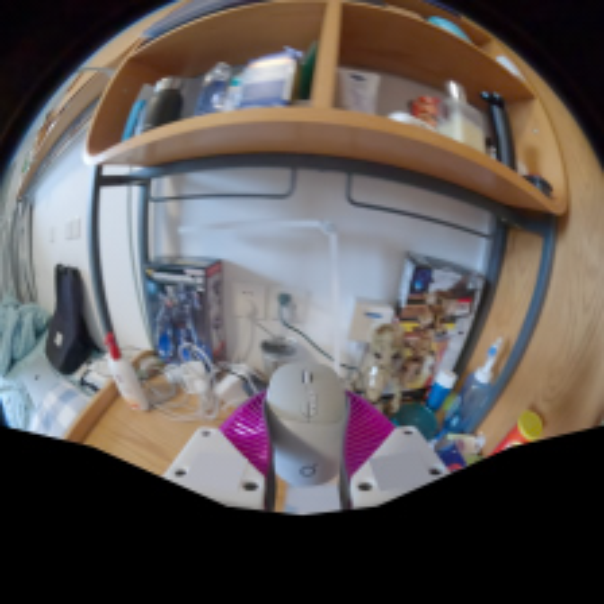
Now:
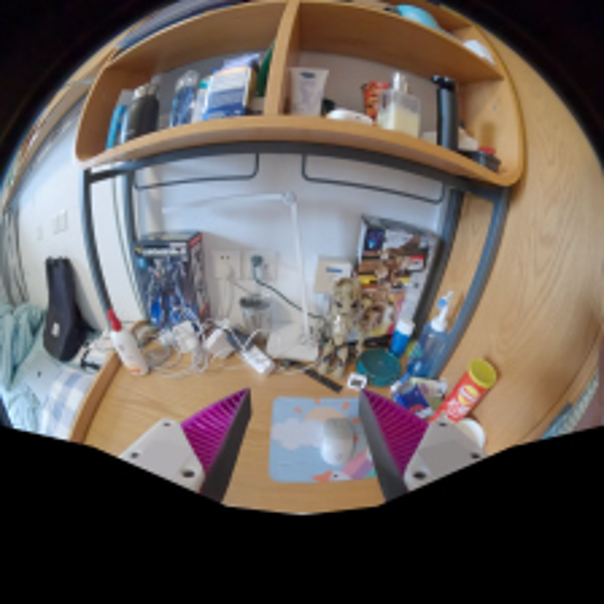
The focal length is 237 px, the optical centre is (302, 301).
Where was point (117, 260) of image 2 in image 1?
[128, 280]
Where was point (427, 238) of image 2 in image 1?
[475, 279]
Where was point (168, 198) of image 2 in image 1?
[187, 215]
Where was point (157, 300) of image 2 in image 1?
[166, 331]
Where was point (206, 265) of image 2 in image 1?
[225, 299]
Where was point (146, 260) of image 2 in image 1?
[157, 284]
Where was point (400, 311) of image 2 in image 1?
[440, 361]
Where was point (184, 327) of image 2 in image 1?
[194, 367]
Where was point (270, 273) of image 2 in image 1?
[299, 315]
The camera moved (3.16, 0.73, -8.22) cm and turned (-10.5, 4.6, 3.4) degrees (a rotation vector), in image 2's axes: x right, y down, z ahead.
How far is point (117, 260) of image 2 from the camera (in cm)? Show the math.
In image 1: (128, 280)
Lens distortion: too large to triangulate
Estimated depth ≈ 61.5 cm
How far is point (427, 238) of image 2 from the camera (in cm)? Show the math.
In image 1: (475, 279)
Lens distortion: too large to triangulate
Estimated depth ≈ 49.6 cm
